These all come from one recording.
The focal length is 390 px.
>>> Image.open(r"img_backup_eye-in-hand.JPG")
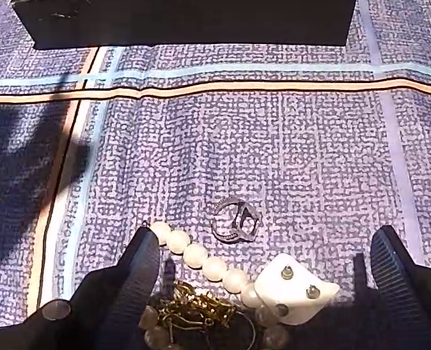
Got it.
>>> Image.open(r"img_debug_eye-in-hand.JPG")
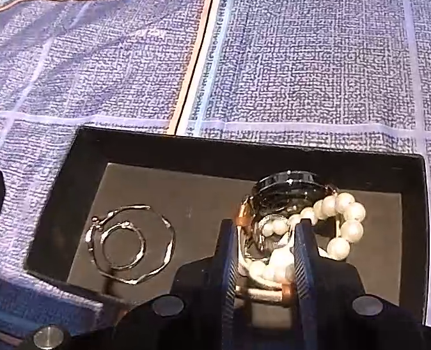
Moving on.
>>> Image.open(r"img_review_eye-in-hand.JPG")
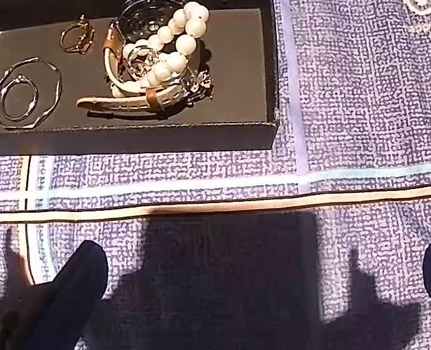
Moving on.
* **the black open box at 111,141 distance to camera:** 8 in.
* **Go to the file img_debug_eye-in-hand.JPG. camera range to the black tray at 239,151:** 8 in.
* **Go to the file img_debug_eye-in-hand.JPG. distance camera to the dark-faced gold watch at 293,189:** 8 in.
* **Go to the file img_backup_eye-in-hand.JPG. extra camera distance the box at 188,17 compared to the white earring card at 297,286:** 2 in.
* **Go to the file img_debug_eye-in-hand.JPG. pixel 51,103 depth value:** 12 in.
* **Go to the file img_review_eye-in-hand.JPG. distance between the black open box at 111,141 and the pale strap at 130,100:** 1 in.
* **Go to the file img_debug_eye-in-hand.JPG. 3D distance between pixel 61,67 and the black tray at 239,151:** 8 in.
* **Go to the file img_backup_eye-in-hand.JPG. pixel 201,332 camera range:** 6 in.
